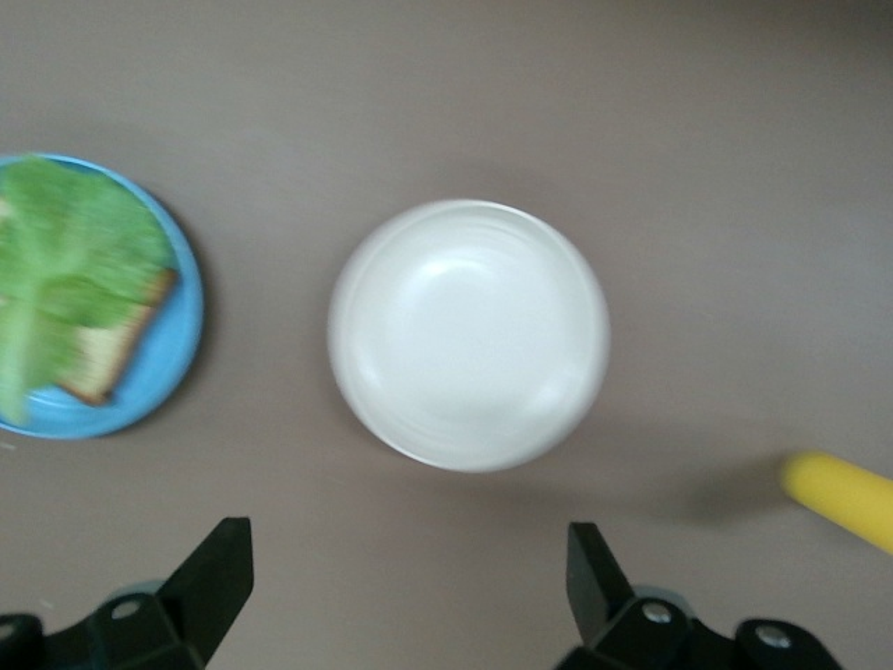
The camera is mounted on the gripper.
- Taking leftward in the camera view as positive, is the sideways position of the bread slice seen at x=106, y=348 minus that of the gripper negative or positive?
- positive
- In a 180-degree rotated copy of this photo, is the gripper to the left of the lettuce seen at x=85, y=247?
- yes
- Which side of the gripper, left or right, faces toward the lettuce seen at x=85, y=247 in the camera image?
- left
